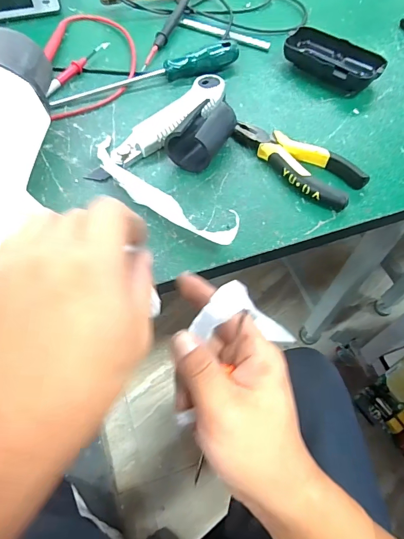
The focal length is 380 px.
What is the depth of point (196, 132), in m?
0.325
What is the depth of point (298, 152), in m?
0.345
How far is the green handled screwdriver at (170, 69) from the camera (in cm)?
40.9
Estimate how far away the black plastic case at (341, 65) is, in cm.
42.4
